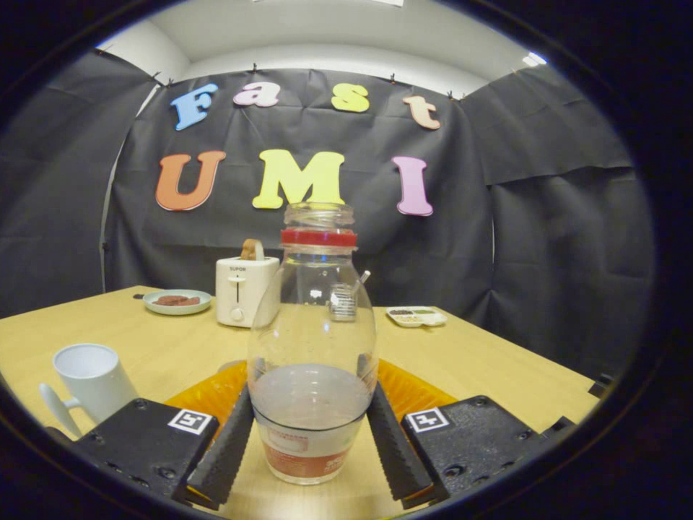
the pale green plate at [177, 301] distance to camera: 21 in.
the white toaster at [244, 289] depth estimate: 18 in.
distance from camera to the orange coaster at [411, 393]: 4 in.
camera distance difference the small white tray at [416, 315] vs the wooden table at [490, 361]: 12 in.
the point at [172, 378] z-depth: 8 in.
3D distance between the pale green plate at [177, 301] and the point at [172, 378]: 17 in.
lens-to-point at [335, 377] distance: 3 in.
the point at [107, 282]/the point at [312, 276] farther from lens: The point at [107, 282].
